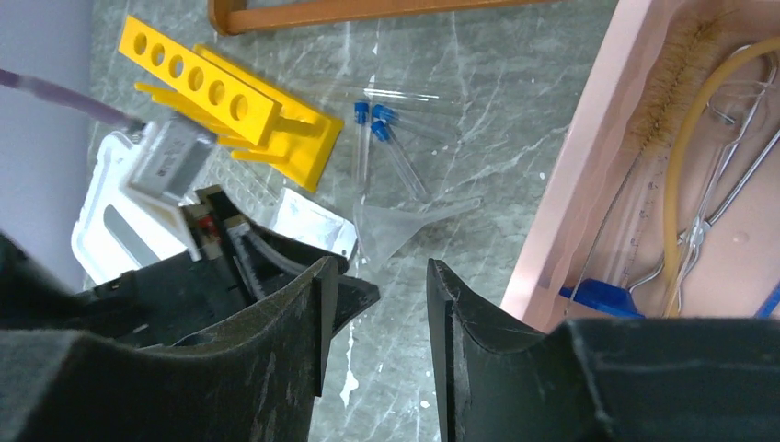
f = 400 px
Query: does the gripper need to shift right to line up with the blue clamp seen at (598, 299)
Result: Yes
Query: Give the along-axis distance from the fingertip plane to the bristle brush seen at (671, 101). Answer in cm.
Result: 13.2
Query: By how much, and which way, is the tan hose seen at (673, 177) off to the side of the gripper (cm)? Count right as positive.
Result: 19.2
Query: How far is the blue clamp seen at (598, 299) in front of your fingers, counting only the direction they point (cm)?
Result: 4.0
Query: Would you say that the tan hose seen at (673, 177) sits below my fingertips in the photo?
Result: No
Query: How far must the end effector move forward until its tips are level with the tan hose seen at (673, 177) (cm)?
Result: 11.2
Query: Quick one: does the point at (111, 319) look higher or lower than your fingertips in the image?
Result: Lower
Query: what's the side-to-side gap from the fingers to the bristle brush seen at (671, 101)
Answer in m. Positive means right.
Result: 0.175
